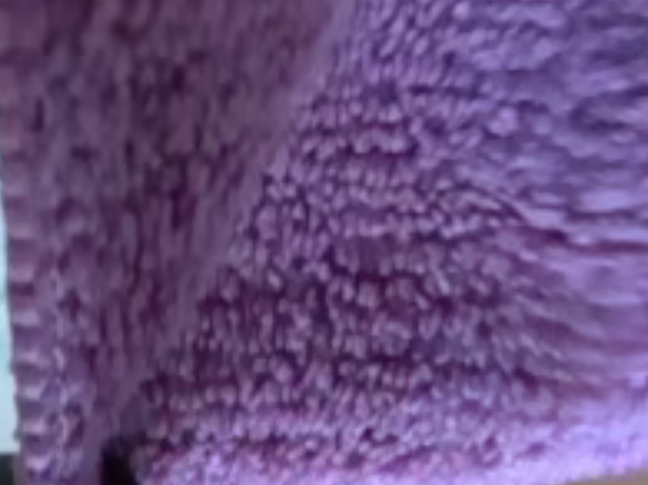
The surface at (174, 280) has a depth from the camera of 0.10 m.
As the crow flies, the surface at (151, 78) to the surface at (343, 34) is 0.02 m.
A string stretched from the surface at (211, 114) to the surface at (34, 164) would measure 0.02 m.
